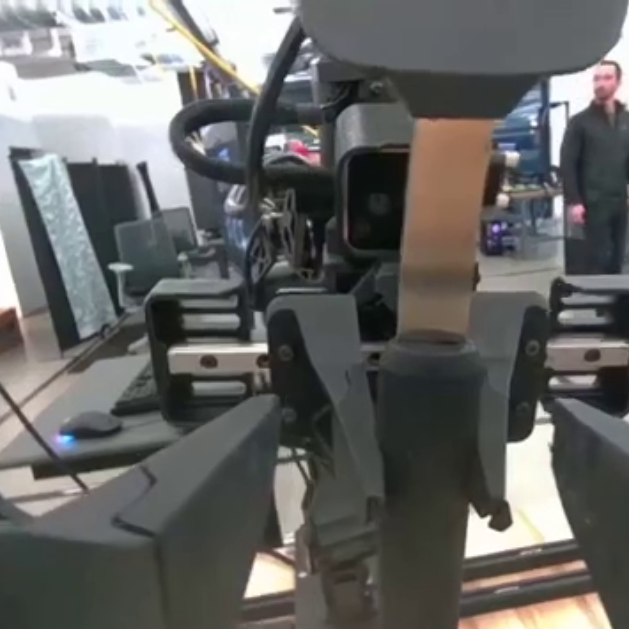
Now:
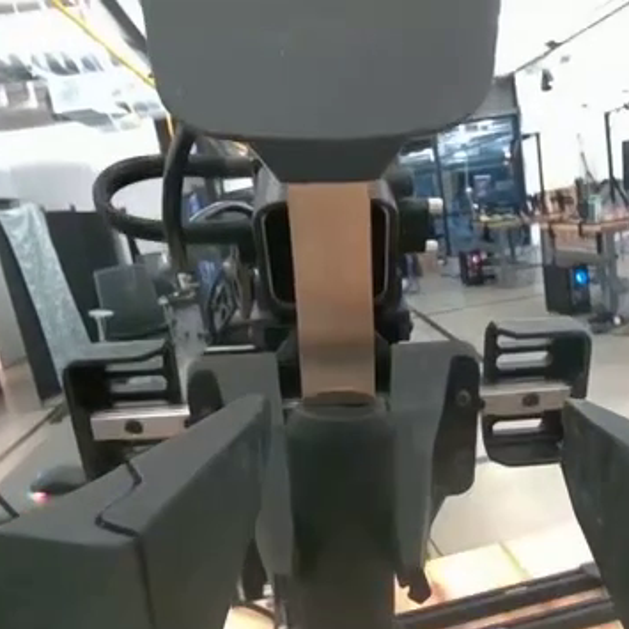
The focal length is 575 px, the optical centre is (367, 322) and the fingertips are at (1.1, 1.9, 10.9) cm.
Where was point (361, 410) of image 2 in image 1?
[455, 348]
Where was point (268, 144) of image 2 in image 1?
[411, 78]
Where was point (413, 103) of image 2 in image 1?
[543, 44]
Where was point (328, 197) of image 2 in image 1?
[455, 134]
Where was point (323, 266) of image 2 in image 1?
[436, 203]
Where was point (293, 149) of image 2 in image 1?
[435, 84]
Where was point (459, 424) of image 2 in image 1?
[526, 374]
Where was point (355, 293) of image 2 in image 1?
[463, 230]
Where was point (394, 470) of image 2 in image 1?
[479, 408]
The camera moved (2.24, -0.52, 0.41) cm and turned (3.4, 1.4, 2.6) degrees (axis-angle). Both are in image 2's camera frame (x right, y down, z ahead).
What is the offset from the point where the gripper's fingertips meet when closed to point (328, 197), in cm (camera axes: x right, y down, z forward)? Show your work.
Same point in image 1: (455, 134)
Lens distortion: small
With the camera's turn undone = (455, 134) rotated by (-3.4, -1.4, -2.6) degrees = (432, 168)
Shift in x = 432 - 328 = 104 px
Pixels from centre = 432 - 367 = 65 px
Depth = (focal length * move right - pixels from centre * move ahead) / shift = (575 * 2.24 - 65 * 0.41) / 104 = (1288 - 26.65) / 104 = 1261.35 / 104 = 12.1 cm
Right of the camera = (x - centre x) * depth / focal length = (328 - 367) * 12.1 / 575 = -0.8 cm
Down from the camera = (y - centre y) * depth / focal length = (197 - 322) * 12.1 / 575 = -2.6 cm
Offset = (right, down, depth) - fingertips = (-0.8, -2.6, 12.1) - (1.1, 1.9, 10.9) = (-1.9, -4.5, 1.2) cm
Between the fingers? no
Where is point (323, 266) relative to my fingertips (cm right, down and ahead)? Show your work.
Same point in image 1: (436, 203)
Lens distortion: small
With the camera's turn undone = (436, 203) rotated by (-3.4, -1.4, -2.6) degrees = (417, 236)
Shift in x = 417 - 323 = 94 px
Pixels from centre = 417 - 367 = 50 px
Depth = (focal length * move right - pixels from centre * move ahead) / shift = (575 * 2.24 - 50 * 0.41) / 94 = (1288 - 20.5) / 94 = 1267.5 / 94 = 13.5 cm
Right of the camera = (x - centre x) * depth / focal length = (323 - 367) * 13.5 / 575 = -1.0 cm
Down from the camera = (y - centre y) * depth / focal length = (266 - 322) * 13.5 / 575 = -1.3 cm
Offset = (right, down, depth) - fingertips = (-1.0, -1.3, 13.5) - (1.1, 1.9, 10.9) = (-2.1, -3.2, 2.6) cm
Between the fingers? no
